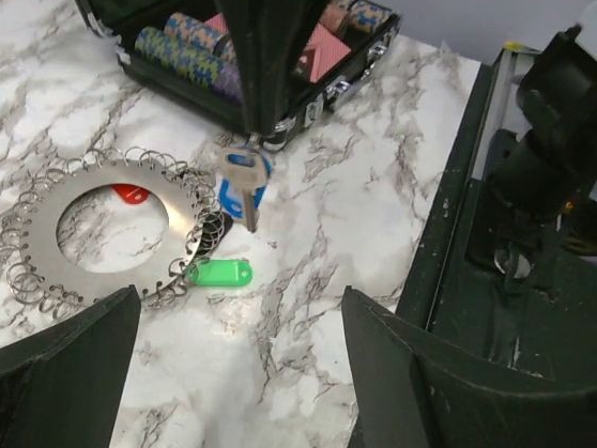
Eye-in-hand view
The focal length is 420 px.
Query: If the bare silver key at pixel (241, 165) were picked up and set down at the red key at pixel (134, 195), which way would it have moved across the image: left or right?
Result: Left
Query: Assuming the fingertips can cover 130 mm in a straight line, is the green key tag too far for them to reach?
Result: Yes
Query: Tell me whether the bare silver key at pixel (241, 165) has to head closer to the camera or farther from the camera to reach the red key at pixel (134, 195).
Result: Farther
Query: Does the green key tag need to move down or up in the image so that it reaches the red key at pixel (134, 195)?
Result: Up
